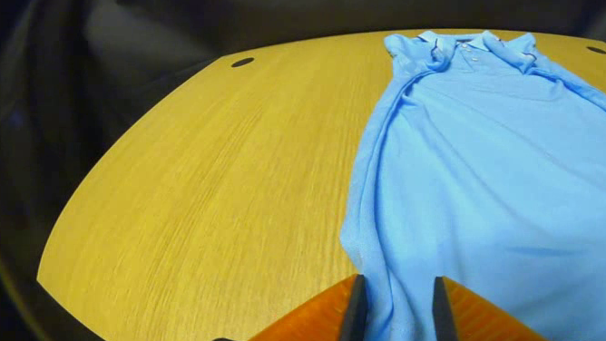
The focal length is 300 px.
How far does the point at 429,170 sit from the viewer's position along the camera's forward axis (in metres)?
0.202

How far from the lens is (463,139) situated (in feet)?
0.712

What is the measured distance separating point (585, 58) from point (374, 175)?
529mm

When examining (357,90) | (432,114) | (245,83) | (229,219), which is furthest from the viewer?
(245,83)

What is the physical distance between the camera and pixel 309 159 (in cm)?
25.7

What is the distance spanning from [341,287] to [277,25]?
702 millimetres

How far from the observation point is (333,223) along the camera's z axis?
0.193 meters

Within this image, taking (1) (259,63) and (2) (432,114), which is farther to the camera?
(1) (259,63)

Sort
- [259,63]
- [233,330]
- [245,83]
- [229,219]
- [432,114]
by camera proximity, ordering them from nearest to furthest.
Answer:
[233,330]
[229,219]
[432,114]
[245,83]
[259,63]

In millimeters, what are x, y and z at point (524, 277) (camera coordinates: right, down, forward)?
(114, 70, 113)

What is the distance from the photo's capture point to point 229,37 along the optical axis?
68.9cm

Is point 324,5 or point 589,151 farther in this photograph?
point 324,5

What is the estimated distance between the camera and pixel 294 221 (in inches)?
8.04

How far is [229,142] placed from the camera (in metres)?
0.321

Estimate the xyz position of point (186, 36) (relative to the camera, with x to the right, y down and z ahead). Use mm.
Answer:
(-360, -396, 682)

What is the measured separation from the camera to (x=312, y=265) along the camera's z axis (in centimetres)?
17.2

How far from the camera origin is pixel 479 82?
0.292 m

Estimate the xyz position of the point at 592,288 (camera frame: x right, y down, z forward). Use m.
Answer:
(0.150, 0.080, 0.086)

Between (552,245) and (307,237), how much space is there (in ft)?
0.519

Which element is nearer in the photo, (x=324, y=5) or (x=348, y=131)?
(x=348, y=131)

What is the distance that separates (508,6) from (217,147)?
0.703m

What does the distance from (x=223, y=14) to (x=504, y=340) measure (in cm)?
82.3

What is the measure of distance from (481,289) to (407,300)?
41 mm
